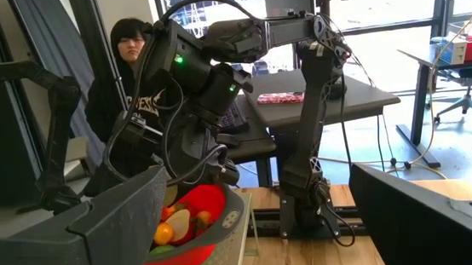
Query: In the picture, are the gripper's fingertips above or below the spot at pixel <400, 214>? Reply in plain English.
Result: The gripper's fingertips appear above the spot at pixel <400, 214> in the picture.
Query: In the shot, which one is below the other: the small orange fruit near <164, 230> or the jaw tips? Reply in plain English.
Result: In the shot, the small orange fruit near <164, 230> is below the jaw tips.
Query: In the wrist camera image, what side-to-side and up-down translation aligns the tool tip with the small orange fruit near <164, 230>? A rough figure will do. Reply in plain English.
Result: 12 cm to the left and 23 cm down in the gripper's frame.
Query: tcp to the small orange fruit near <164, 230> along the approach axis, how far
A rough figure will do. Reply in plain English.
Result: Close to 23 cm.
